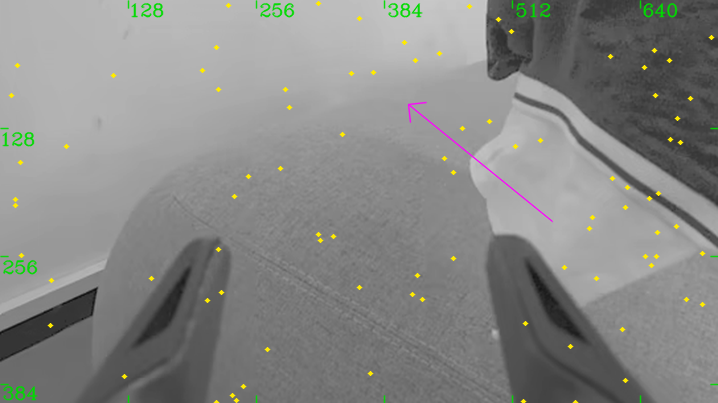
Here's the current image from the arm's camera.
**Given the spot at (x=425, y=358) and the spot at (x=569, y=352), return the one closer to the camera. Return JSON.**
{"estimate": "spot at (x=569, y=352)"}

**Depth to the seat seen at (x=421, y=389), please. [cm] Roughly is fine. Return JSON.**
{"estimate_cm": 36}

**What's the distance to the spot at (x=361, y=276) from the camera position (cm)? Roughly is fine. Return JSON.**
{"estimate_cm": 40}

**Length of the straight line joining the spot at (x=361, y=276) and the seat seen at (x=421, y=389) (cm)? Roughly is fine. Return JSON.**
{"estimate_cm": 8}

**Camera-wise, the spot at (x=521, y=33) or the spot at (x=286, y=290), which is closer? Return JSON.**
{"estimate": "spot at (x=521, y=33)"}

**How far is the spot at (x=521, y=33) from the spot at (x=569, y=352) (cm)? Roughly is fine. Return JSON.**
{"estimate_cm": 29}

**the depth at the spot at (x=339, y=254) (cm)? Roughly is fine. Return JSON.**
{"estimate_cm": 41}

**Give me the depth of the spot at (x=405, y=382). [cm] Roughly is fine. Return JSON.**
{"estimate_cm": 37}

